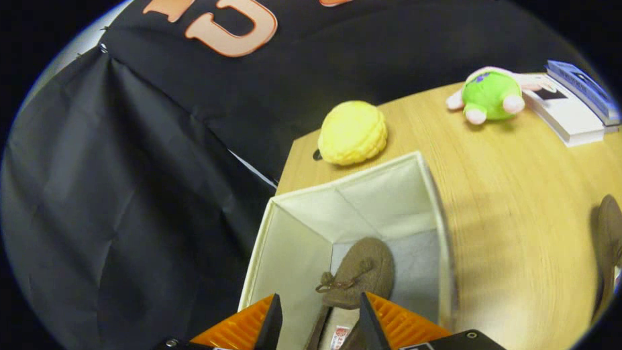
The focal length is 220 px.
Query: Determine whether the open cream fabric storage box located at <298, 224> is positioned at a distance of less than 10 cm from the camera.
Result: no
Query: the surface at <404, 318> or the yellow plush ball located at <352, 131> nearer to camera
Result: surface at <404, 318>
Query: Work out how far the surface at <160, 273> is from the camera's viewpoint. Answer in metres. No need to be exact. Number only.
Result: 0.54
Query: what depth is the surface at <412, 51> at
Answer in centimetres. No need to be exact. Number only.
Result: 48
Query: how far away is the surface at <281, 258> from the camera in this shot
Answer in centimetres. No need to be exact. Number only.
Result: 24
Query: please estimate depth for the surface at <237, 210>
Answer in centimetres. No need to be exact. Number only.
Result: 82
